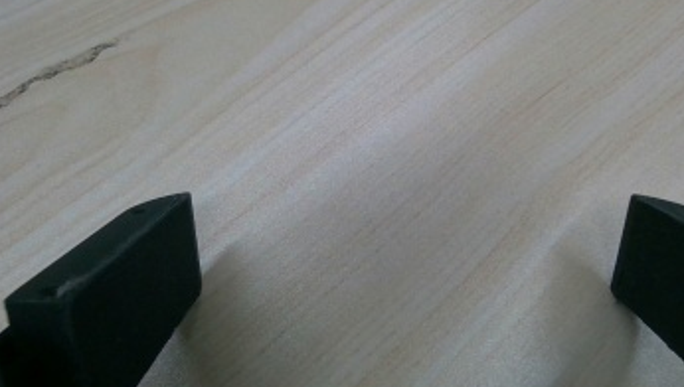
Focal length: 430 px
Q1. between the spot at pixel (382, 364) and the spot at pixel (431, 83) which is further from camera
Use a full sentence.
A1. Of the spot at pixel (382, 364) and the spot at pixel (431, 83), the one farther from the camera is the spot at pixel (431, 83).

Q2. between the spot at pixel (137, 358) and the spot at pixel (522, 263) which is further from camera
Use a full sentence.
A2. Of the spot at pixel (137, 358) and the spot at pixel (522, 263), the one farther from the camera is the spot at pixel (522, 263).

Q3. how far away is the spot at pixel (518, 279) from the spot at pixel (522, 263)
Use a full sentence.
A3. The spot at pixel (518, 279) lies at a distance from the spot at pixel (522, 263) of about 0.004 meters.

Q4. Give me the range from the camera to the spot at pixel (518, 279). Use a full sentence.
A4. The z-distance from the camera to the spot at pixel (518, 279) is 0.099 meters.

